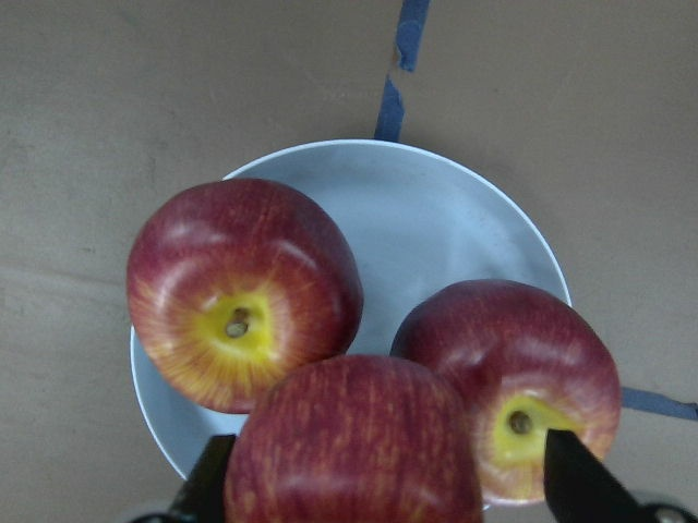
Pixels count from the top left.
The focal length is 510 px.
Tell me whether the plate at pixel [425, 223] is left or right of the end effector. right
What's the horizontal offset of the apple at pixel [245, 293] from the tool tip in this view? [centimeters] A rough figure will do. 4 cm to the left
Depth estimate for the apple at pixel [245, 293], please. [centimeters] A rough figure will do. 15 cm
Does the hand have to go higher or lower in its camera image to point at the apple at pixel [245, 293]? up
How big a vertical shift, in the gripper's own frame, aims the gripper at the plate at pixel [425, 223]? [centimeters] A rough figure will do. 7 cm up
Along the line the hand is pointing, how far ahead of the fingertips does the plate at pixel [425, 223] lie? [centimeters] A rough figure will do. 5 cm
